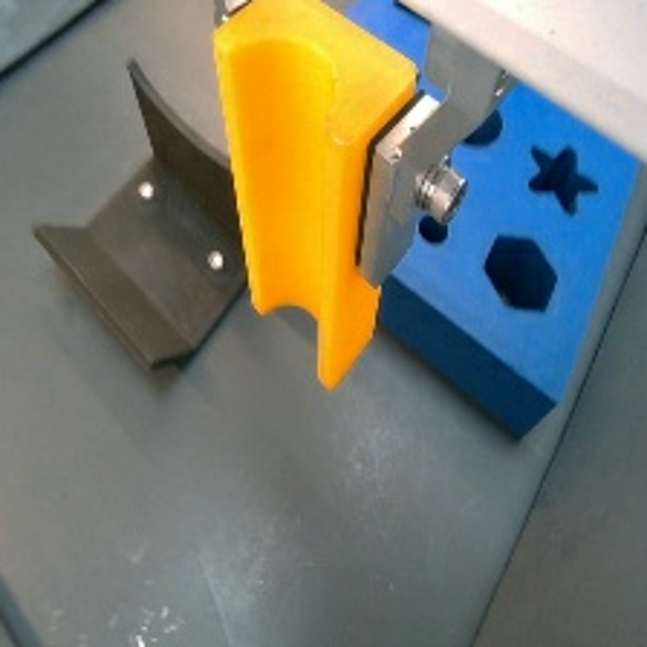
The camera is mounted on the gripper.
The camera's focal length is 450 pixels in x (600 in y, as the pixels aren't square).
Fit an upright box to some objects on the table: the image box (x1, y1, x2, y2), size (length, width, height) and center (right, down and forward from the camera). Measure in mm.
1. black plastic bracket: [35, 61, 246, 370]; [118, 103, 56]; [-116, -51, 297] mm

